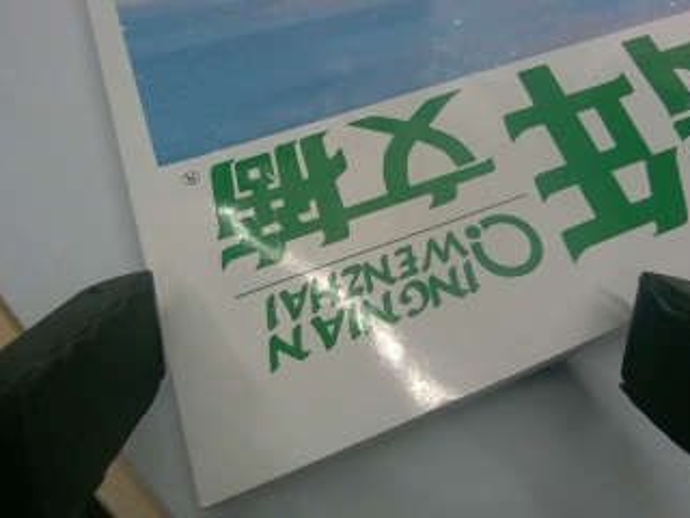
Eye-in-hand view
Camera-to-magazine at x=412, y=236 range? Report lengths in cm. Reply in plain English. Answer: Roughly 11.3cm.
